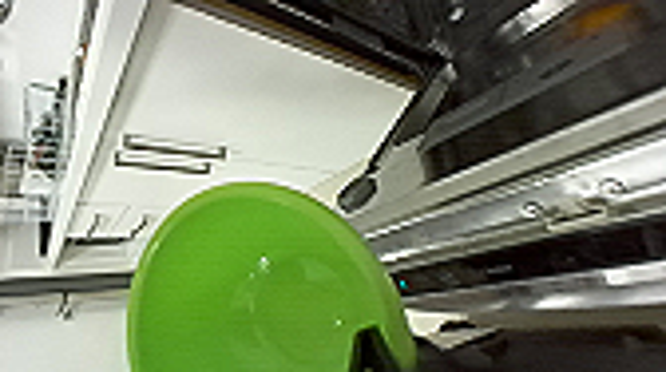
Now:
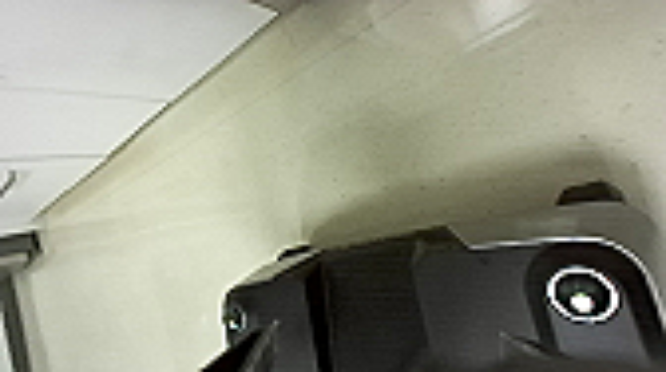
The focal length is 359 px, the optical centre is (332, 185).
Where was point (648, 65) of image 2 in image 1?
out of view
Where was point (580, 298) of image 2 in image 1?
out of view
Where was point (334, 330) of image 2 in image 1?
out of view
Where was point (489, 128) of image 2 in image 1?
out of view
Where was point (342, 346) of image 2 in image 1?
out of view
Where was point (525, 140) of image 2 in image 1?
out of view
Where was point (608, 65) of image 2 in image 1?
out of view
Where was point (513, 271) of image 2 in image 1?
out of view
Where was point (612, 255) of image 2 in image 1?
out of view
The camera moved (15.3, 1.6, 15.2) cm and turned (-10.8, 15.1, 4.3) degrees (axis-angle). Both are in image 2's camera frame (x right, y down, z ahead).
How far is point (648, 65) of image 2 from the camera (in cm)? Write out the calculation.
Match in image 1: out of view, so can't triangulate
Depth by eye ~ 51.0 cm
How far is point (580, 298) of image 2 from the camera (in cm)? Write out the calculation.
Match in image 1: out of view, so can't triangulate
Depth by eye ~ 33.8 cm
